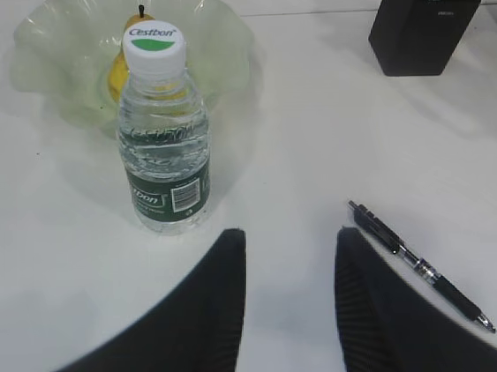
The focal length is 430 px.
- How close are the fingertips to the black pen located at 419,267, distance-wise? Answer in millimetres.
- 266 millimetres
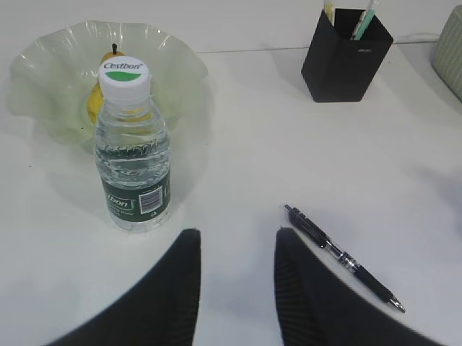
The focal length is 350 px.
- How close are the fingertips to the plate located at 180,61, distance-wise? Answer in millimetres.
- 381 millimetres
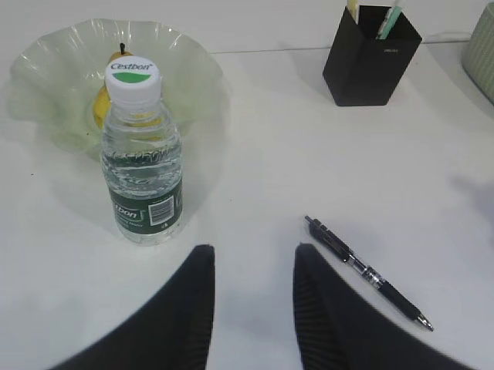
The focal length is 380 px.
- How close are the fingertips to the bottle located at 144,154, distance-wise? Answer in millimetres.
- 161 millimetres
